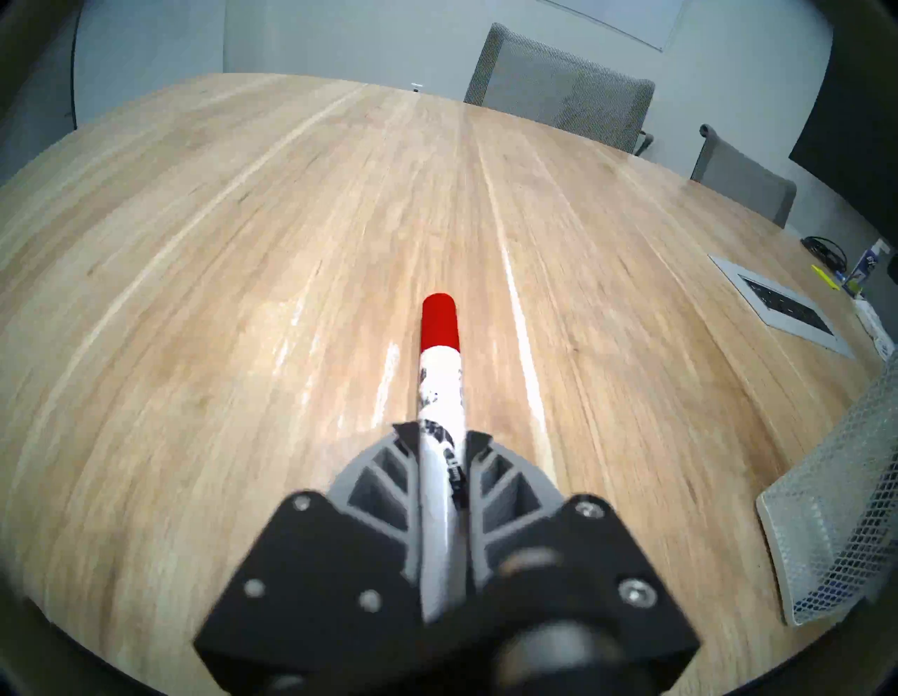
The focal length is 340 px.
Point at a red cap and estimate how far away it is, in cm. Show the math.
Location: (437, 315)
Opposite edges: (421, 323), (456, 321)
Apparent span = √((456 - 421)² + (323 - 321)²) = 35 px
Physical span ≈ 1.6 cm
Distance from the camera = focal length × physical span / apparent span = 340 × 1.6 / 35 = 15.5 cm
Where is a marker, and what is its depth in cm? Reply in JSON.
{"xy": [441, 409], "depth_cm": 11.7}
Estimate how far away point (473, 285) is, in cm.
20.2
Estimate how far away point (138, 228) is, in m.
0.171
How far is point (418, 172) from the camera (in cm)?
30.6
